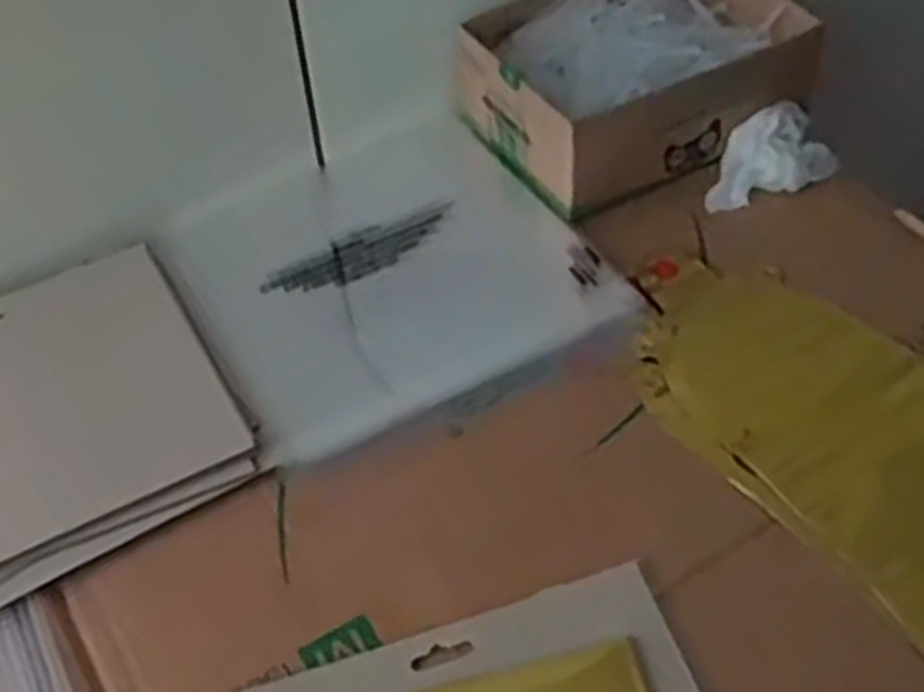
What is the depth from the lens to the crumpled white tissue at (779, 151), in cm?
66.6
